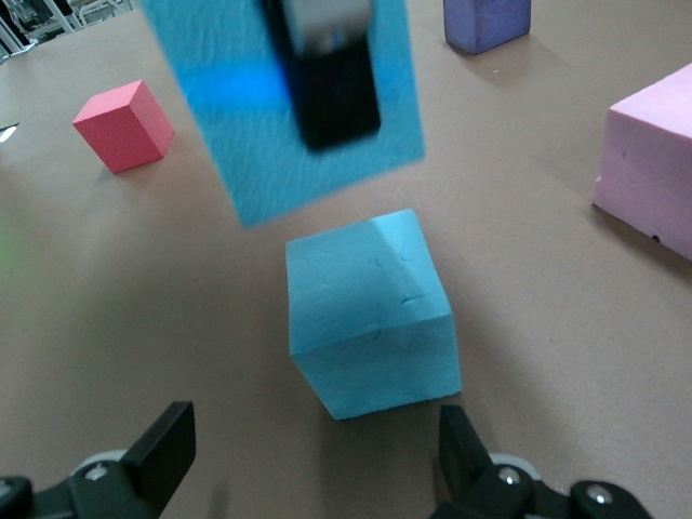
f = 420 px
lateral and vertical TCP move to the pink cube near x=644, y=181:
15.4 cm right; 9.4 cm up
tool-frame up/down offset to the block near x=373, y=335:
3.4 cm up
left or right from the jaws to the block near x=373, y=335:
right
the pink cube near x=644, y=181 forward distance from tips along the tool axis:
4.6 cm
